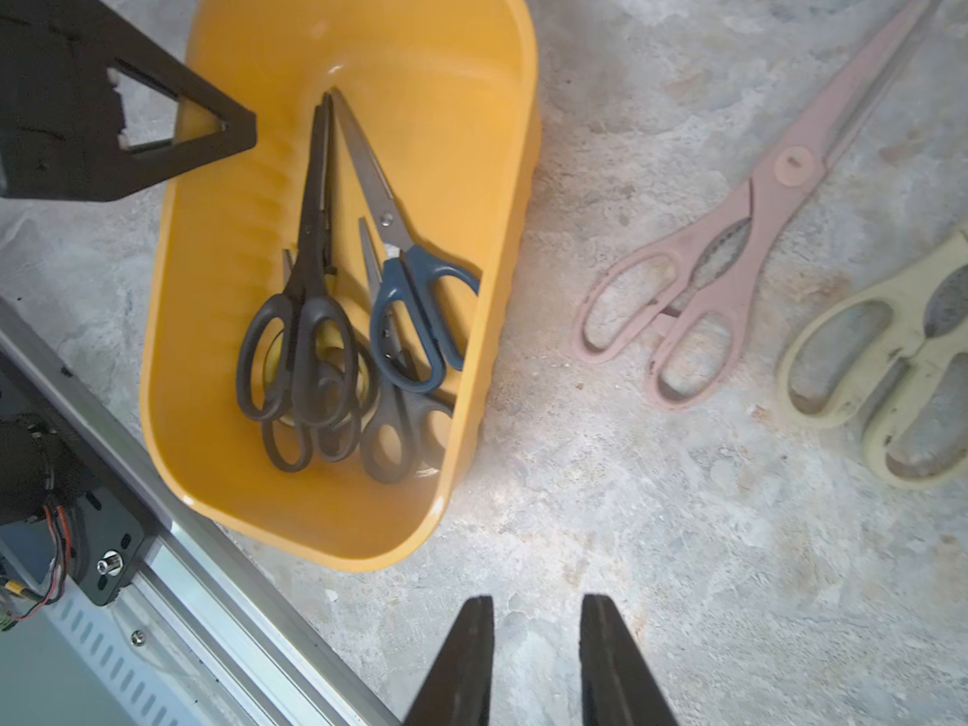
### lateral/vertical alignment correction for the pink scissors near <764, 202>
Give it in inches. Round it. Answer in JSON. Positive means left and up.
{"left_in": -4, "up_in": 2}

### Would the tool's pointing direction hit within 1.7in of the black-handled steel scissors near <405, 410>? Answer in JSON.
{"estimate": false}

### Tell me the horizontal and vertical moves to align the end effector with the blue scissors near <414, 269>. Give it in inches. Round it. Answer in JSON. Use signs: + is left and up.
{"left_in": 3, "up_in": 1}

